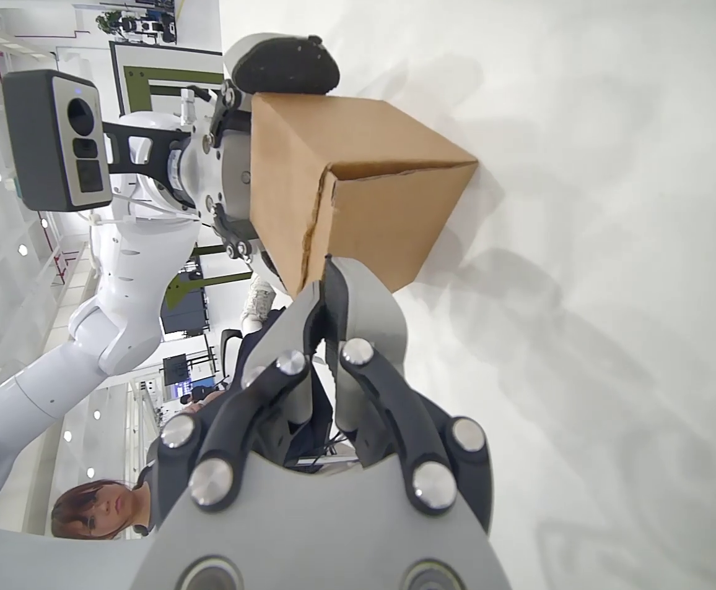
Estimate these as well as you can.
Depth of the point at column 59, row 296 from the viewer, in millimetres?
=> 4979 mm or so.
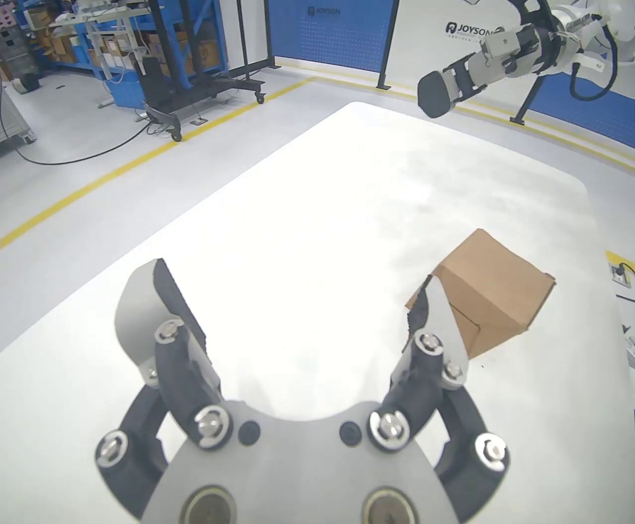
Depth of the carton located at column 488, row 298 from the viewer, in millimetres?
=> 192 mm or so.
